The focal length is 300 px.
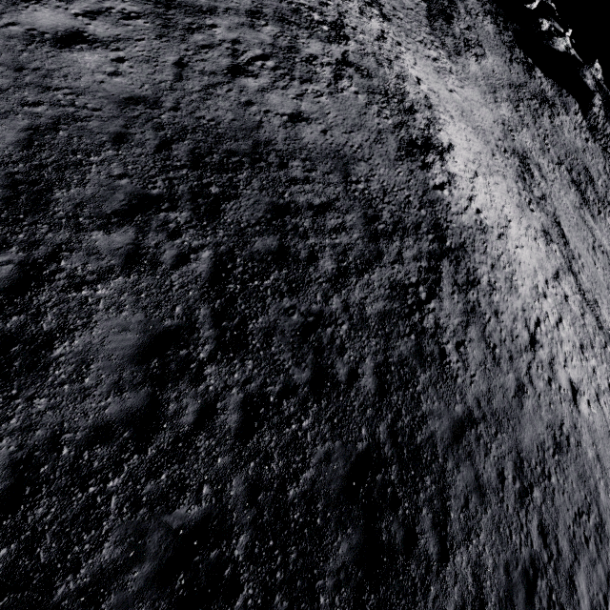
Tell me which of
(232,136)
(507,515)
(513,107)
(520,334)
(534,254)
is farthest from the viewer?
(513,107)

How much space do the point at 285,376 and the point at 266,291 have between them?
8.46 feet

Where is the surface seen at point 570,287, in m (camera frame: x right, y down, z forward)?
(20.09, -1.33, 23.08)

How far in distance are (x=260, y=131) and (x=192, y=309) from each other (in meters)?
8.05

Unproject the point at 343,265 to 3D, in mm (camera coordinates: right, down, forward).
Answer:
(1367, -1401, 10805)

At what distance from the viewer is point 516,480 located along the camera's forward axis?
9844mm

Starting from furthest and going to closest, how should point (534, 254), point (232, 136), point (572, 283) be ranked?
point (572, 283) → point (534, 254) → point (232, 136)

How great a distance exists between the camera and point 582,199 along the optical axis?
138 ft

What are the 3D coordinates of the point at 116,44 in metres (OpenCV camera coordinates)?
(-6.46, -8.94, 10.46)

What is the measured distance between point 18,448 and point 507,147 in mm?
43953

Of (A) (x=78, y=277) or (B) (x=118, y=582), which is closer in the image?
(B) (x=118, y=582)

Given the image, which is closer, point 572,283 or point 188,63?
point 188,63

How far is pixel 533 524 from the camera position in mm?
9336

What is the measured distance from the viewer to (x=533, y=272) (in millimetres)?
19438

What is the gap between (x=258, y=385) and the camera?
772 centimetres

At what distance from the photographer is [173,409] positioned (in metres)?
6.74

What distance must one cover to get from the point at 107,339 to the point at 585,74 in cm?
9262

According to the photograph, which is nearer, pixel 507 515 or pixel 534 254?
pixel 507 515

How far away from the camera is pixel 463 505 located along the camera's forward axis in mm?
8547

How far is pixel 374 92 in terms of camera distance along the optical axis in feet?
59.8

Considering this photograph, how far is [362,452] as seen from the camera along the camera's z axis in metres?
8.02

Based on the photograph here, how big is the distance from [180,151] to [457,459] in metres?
12.9

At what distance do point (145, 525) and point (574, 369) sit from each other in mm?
19845
